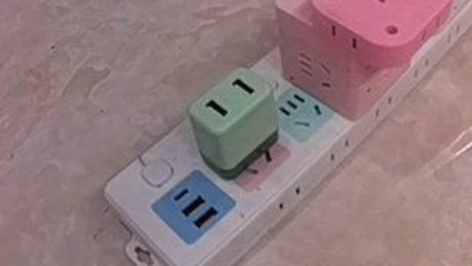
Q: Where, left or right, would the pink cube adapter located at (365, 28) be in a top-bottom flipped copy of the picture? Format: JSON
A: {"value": "right"}
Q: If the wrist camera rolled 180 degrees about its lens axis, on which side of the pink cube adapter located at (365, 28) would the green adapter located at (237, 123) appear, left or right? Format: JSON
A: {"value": "right"}
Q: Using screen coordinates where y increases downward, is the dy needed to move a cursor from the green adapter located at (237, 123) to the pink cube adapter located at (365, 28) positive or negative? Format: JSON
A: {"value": "negative"}
